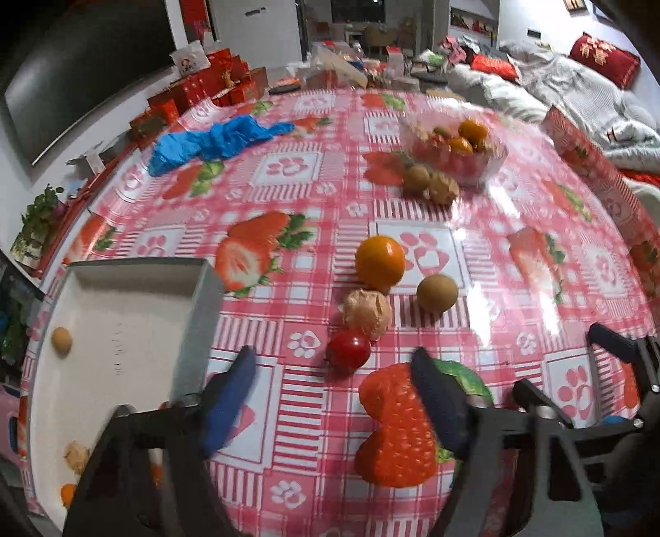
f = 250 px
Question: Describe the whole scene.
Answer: A gripper reaches over a table in a home, where small fruits and nut-like items lie on a red and white cloth printed with strawberries and paw prints. A pale tray with a few items in it is on the left, and a bowl of fruit is farther back on the right. Behind the table are a dark screen, some red boxes and a sofa with a blanket and cushions.

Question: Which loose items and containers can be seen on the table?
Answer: There is an orange fruit, a small red tomato, round brown fruits, wrinkled tan items that look like walnuts, a bowl of fruit, a shallow tray and a crumpled blue item.

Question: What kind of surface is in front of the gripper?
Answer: A table with a patterned cloth

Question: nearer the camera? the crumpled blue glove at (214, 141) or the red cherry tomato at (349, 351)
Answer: Of the crumpled blue glove at (214, 141) and the red cherry tomato at (349, 351), the camera is closer to the red cherry tomato.

